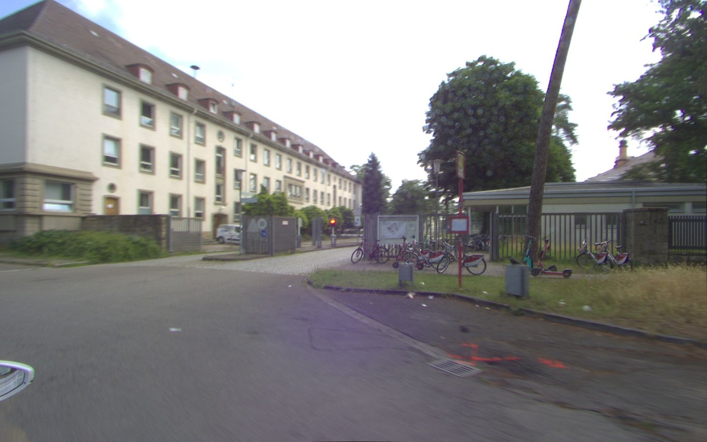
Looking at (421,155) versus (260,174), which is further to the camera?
(260,174)

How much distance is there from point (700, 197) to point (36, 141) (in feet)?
128

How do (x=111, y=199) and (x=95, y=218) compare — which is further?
(x=111, y=199)

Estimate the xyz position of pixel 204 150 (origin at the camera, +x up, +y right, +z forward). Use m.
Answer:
(7.22, -14.52, 35.19)

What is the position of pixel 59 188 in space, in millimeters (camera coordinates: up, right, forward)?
(2451, -19089, 23473)

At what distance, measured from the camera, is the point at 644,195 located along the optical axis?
2145 cm

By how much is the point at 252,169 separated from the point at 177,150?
37.7ft

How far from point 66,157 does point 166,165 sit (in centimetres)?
796

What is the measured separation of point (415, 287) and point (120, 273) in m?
9.46

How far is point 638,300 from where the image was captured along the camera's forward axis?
6843 millimetres

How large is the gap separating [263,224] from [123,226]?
10096mm

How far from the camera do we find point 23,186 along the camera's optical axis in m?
21.4

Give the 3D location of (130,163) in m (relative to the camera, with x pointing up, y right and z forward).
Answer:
(4.70, -17.05, 27.62)

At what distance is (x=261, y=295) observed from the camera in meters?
8.79

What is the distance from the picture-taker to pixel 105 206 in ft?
84.3

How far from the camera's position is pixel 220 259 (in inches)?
664

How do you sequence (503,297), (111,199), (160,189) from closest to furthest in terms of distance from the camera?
(503,297) → (111,199) → (160,189)

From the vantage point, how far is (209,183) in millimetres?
35886

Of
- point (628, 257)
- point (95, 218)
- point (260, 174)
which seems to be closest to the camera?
point (628, 257)

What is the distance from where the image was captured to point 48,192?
22.8 meters

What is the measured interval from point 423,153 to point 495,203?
14.8 m

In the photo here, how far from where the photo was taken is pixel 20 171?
2162 centimetres

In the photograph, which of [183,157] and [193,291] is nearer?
[193,291]
